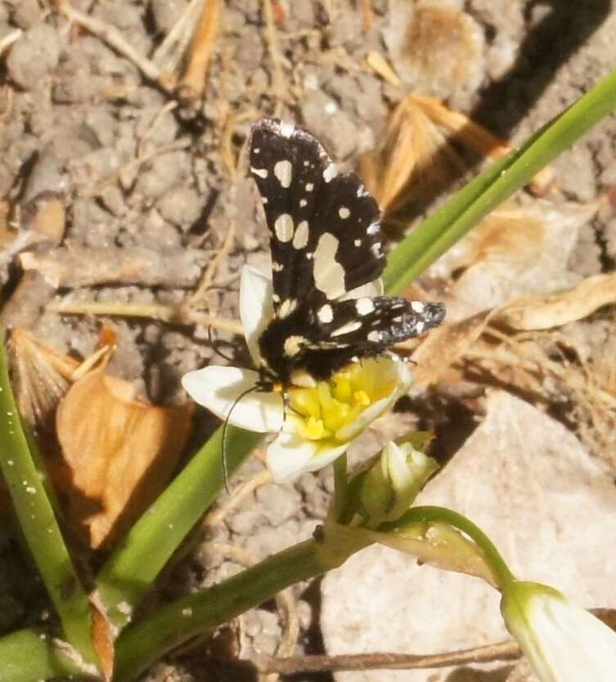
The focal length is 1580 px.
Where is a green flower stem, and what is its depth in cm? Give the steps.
Position in the image: (168, 524)
Opposite edges: (105, 607), (240, 429)
Span in pixels = √((240 - 105)² + (607 - 429)²) = 223 px
Real span ≈ 1.9 cm
Depth = focal length · real span / span in pixels = 1580 · 1.9 / 223 = 13.5 cm
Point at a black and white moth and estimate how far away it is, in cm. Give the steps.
Position in the image: (321, 262)
Opposite edges: (286, 123), (343, 365)
Span in pixels = √((343 - 286)² + (365 - 123)²) = 249 px
Real span ≈ 1.9 cm
Depth = focal length · real span / span in pixels = 1580 · 1.9 / 249 = 12.1 cm
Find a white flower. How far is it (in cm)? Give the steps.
Position in the image: (307, 407)
Opposite edges: (189, 373), (372, 420)
Span in pixels = √((372 - 189)² + (420 - 373)²) = 189 px
Real span ≈ 1.5 cm
Depth = focal length · real span / span in pixels = 1580 · 1.5 / 189 = 12.5 cm
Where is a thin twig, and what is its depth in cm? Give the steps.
Position in the image: (387, 660)
Opposite edges: (257, 667), (519, 652)
Span in pixels = √((519 - 257)² + (667 - 652)²) = 262 px
Real span ≈ 2.3 cm
Depth = focal length · real span / span in pixels = 1580 · 2.3 / 262 = 13.9 cm
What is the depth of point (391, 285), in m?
0.13
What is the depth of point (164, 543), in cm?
13.3
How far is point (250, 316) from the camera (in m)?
0.13
